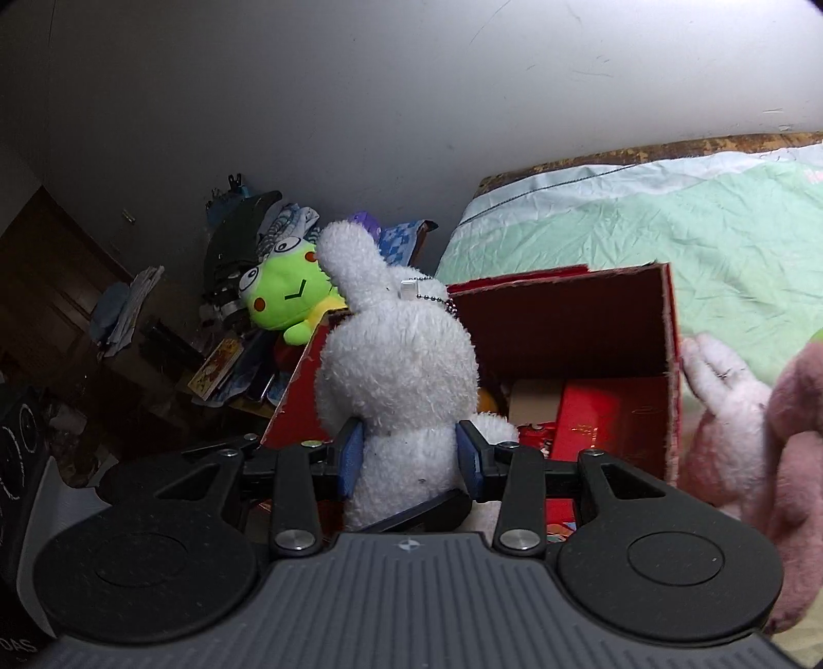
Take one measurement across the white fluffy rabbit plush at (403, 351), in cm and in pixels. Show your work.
Actual size ≈ 6.6 cm
Edge pixels: (315, 388), (463, 328)
Apparent size = √((463 − 315)² + (388 − 328)²) = 160 px
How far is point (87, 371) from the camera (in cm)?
180.9
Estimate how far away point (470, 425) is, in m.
0.132
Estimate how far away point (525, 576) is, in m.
0.047
